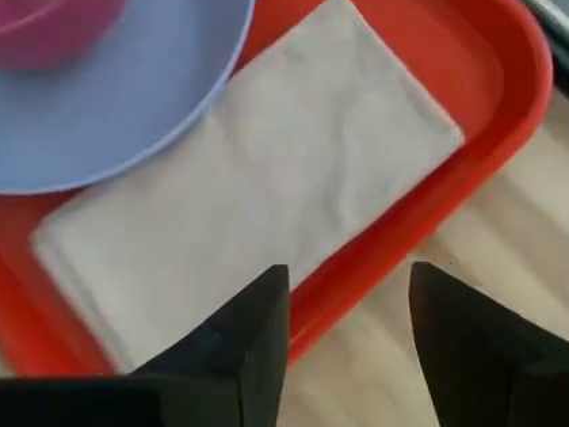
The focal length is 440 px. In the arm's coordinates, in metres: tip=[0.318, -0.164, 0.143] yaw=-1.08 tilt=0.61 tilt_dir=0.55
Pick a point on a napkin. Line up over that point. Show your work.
Napkin: pixel (271, 176)
Spot straight below the gripper: (336, 301)
Offset right in the picture ≈ -0.037 m
Offset up in the picture ≈ 0.072 m
Picture right, in the arm's axes = (cos(yaw), sin(yaw)) = (cos(-1.08), sin(-1.08)) = (0.471, -0.882)
Picture up, in the arm's axes = (-sin(yaw), cos(yaw)) = (0.882, 0.471)
Move = offset right · picture right + offset up · picture up = -0.037 · (0.471, -0.882) + 0.072 · (0.882, 0.471) = (0.046, 0.067) m
New position = tip + move = (0.318, -0.164) + (0.046, 0.067) = (0.364, -0.097) m
Length of the move = √(0.046² + 0.067²) = 0.081 m
Lined up before moving (within 0.02 m)? 0.081 ≥ 0.02, so no
